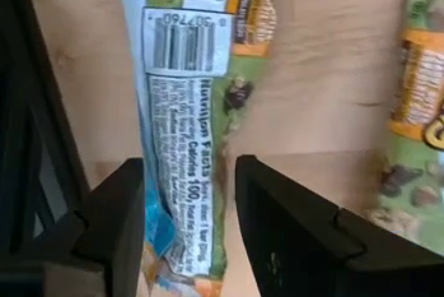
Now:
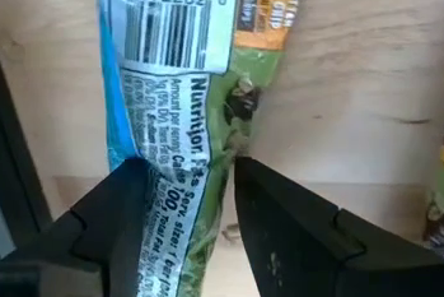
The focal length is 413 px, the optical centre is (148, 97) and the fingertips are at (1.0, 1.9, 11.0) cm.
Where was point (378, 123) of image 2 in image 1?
[345, 106]
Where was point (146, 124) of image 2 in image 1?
[169, 117]
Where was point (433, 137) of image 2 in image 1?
[383, 114]
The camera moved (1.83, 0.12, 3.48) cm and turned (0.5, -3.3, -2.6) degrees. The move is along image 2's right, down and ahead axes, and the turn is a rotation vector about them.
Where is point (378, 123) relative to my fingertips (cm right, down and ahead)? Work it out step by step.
Match in image 1: (345, 106)
Lens distortion: small
Without the rotation = (345, 106) rotated by (-0.5, 3.3, 2.6) degrees = (374, 120)
Shift in x = 374 − 378 = -4 px, too small to triangulate
Depth ≈ 9.5 cm
Right of the camera = (x − centre x) × depth ÷ focal length = (378 − 148) × 9.5 ÷ 413 = 5.3 cm
Down from the camera = (y − centre y) × depth ÷ focal length = (123 − 97) × 9.5 ÷ 413 = 0.6 cm
From the fingertips = (right, down, depth) − fingertips = (5.3, 0.6, 9.5) − (1.0, 1.9, 11.0) = (4.3, -1.3, -1.5) cm
Between the fingers? maybe
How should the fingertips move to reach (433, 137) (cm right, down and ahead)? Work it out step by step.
Match in image 1: (383, 114)
Lens distortion: small
Without the rotation = (383, 114) rotated by (-0.5, 3.3, 2.6) degrees = (415, 130)
Shift in x = 415 − 433 = -18 px
Pixels from centre = 415 − 148 = 267 px
Depth = (focal length × move right − pixels from centre × move ahead) ÷ shift = (413 × 1.83 − 267 × 3.48) ÷ (-18) = (755.79 − 929.16) ÷ (-18) = -173.37 ÷ (-18) = 9.6 cm
Right of the camera = (x − centre x) × depth ÷ focal length = (433 − 148) × 9.6 ÷ 413 = 6.6 cm
Down from the camera = (y − centre y) × depth ÷ focal length = (137 − 97) × 9.6 ÷ 413 = 0.9 cm
From the fingertips = (right, down, depth) − fingertips = (6.6, 0.9, 9.6) − (1.0, 1.9, 11.0) = (5.6, -1.0, -1.4) cm
Between the fingers? no
